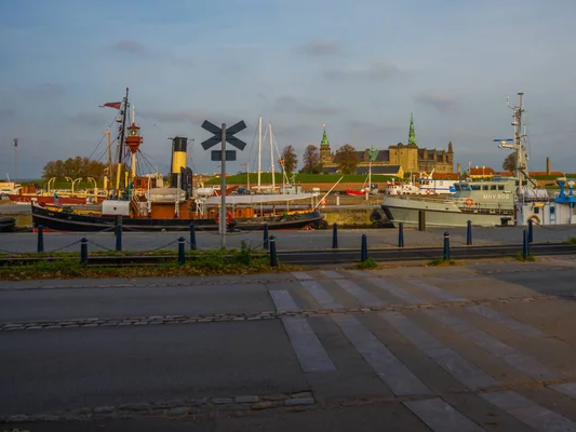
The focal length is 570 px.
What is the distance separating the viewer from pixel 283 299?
38.0ft

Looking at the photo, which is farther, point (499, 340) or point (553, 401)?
point (499, 340)

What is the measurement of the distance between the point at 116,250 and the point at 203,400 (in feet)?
49.0

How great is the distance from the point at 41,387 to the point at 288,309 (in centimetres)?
501

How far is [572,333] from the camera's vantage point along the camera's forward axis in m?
8.87

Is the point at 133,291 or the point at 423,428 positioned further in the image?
the point at 133,291

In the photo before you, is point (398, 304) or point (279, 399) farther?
point (398, 304)

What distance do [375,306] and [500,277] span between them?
518 cm

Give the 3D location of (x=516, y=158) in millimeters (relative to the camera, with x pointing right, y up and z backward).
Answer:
(17070, 4328, -42773)

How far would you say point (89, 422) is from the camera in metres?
5.53

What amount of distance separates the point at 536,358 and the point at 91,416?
5.59 meters

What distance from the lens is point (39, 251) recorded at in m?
19.6

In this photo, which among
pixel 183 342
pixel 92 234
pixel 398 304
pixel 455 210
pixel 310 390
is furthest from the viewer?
pixel 455 210

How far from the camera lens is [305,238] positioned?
25976mm

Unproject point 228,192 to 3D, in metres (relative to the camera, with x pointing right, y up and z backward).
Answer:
(-5.44, 2.12, -52.05)

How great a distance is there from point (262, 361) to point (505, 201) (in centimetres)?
3731

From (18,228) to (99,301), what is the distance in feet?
122

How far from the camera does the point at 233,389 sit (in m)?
6.43

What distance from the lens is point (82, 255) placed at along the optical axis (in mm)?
15819

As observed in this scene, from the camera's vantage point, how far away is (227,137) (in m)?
17.9

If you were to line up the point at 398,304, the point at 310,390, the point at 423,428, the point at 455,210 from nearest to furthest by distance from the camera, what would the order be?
the point at 423,428 → the point at 310,390 → the point at 398,304 → the point at 455,210

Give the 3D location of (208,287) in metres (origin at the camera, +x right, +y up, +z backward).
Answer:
(-1.85, -1.67, -13.18)

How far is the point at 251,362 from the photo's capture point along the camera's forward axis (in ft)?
24.4
